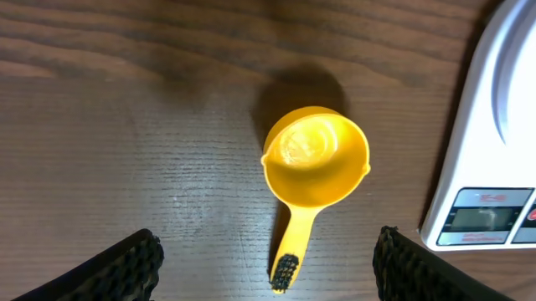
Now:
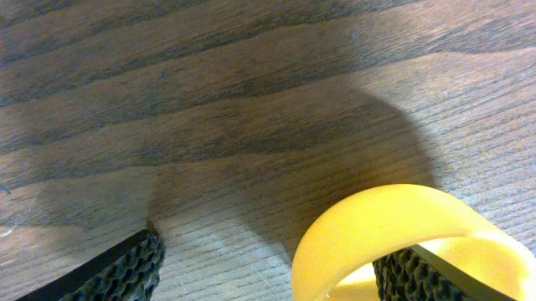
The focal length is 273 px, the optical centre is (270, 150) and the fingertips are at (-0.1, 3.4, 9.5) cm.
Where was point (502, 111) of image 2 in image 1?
[378, 103]
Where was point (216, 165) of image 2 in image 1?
[249, 73]
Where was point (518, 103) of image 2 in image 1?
[385, 102]
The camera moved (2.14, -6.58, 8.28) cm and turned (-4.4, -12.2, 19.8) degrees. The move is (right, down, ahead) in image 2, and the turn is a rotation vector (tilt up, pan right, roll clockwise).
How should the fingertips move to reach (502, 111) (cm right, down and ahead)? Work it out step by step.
Same point in image 1: (378, 103)
Lens distortion: small
Without the rotation = (378, 103) rotated by (4.4, 12.2, -19.8) degrees = (424, 25)
Parallax in y = 25 - 111 = -86 px
Pixels from centre = 25 - 150 = -125 px
Depth = (focal length × move down - pixels from centre × move ahead) / parallax = (273 × (-6.58) - (-125) × 8.28) / (-86) = (-1796.34 - (-1035)) / (-86) = -761.34 / (-86) = 8.9 cm
Right of the camera = (x - centre x) × depth / focal length = (502 - 270) × 8.9 / 273 = 7.6 cm
Down from the camera = (y - centre y) × depth / focal length = (111 - 150) × 8.9 / 273 = -1.3 cm
From the fingertips = (right, down, depth) - fingertips = (7.6, -1.3, 8.9) - (-0.1, 3.4, 9.5) = (7.7, -4.7, -0.6) cm
Would the fingertips close on that exact spot? no
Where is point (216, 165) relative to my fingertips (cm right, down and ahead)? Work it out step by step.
Same point in image 1: (249, 73)
Lens distortion: small
Without the rotation = (249, 73) rotated by (4.4, 12.2, -19.8) degrees = (277, 52)
Parallax in y = 52 - 165 = -113 px
Pixels from centre = 52 - 150 = -98 px
Depth = (focal length × move down - pixels from centre × move ahead) / parallax = (273 × (-6.58) - (-98) × 8.28) / (-113) = (-1796.34 - (-811.44)) / (-113) = -984.9 / (-113) = 8.7 cm
Right of the camera = (x - centre x) × depth / focal length = (216 - 270) × 8.7 / 273 = -1.7 cm
Down from the camera = (y - centre y) × depth / focal length = (165 - 150) × 8.7 / 273 = 0.5 cm
From the fingertips = (right, down, depth) - fingertips = (-1.7, 0.5, 8.7) - (-0.1, 3.4, 9.5) = (-1.6, -2.9, -0.8) cm
Would the fingertips close on that exact spot? no
